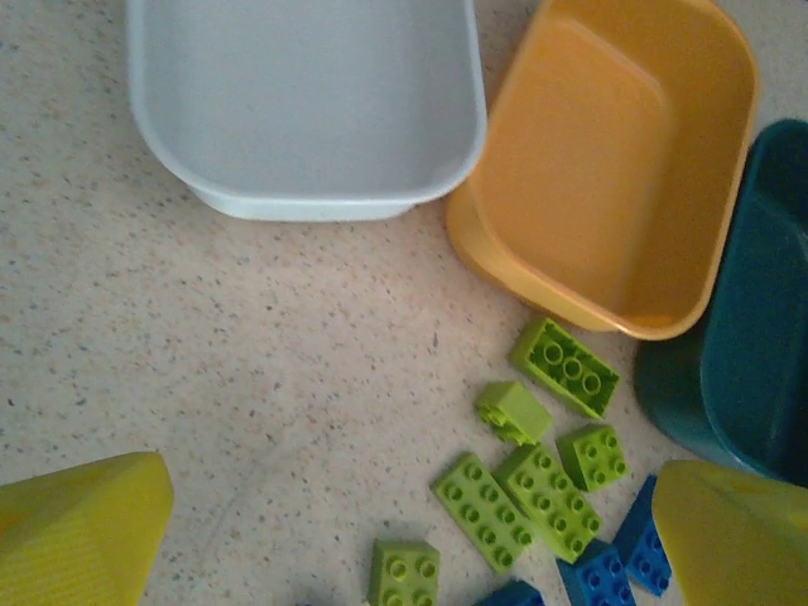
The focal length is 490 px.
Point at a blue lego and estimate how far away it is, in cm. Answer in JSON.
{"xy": [638, 543], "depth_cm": 29.6}
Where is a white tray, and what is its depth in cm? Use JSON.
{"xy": [296, 110], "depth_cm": 28.8}
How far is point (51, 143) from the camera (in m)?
0.248
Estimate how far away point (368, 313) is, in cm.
28.5
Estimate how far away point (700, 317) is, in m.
0.289
